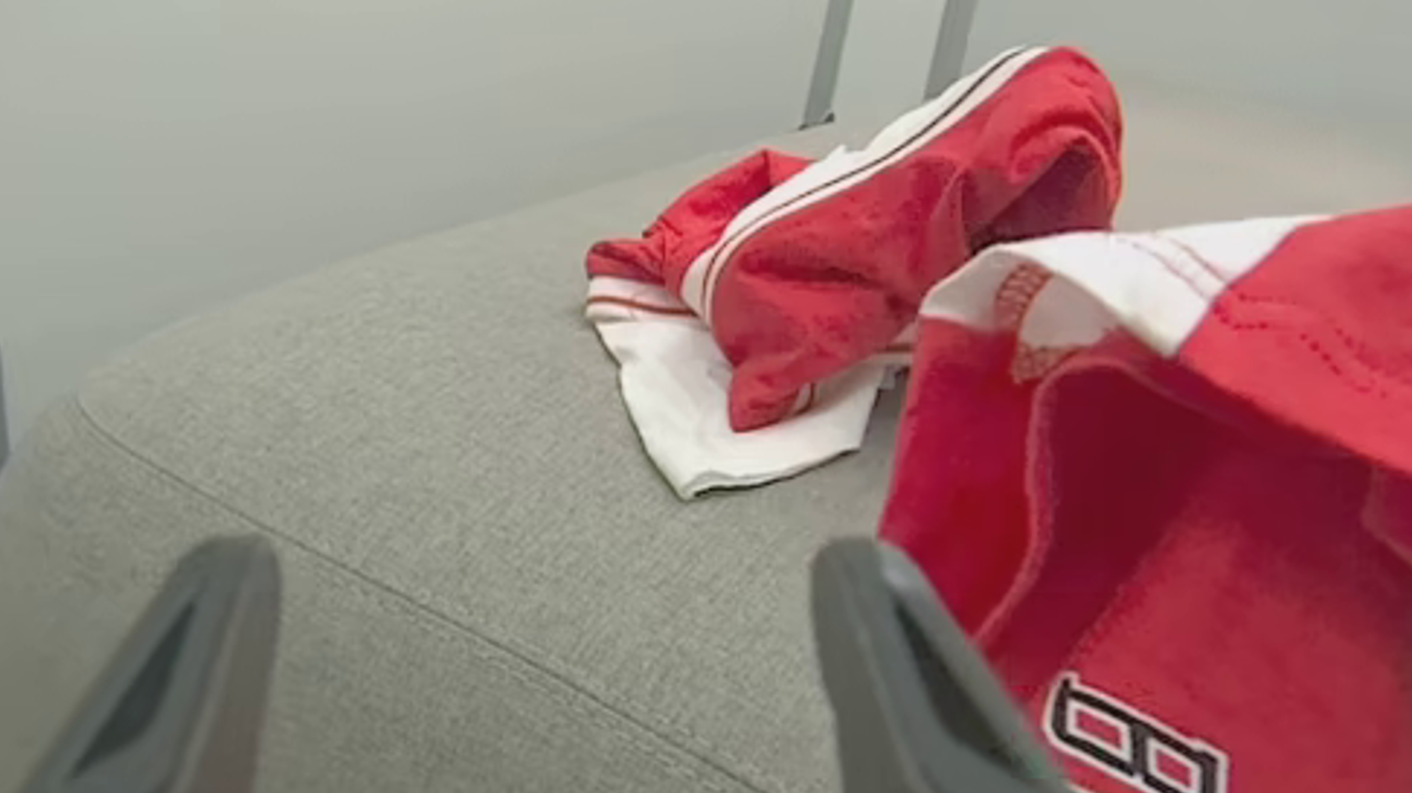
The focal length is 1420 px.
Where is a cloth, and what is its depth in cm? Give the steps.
Position in the image: (753, 309)
Endpoints: (621, 381), (1117, 165)
Span in pixels = √((1117 − 621)² + (381 − 165)²) = 541 px
Physical span ≈ 16.6 cm
Distance from the camera = focal length × physical span ÷ span in pixels = 1420 × 16.6 ÷ 541 = 43.6 cm
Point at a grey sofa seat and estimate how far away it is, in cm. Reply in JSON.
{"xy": [547, 774], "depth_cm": 36.4}
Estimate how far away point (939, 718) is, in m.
0.079
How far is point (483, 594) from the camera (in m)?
0.394
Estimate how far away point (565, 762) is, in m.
0.363
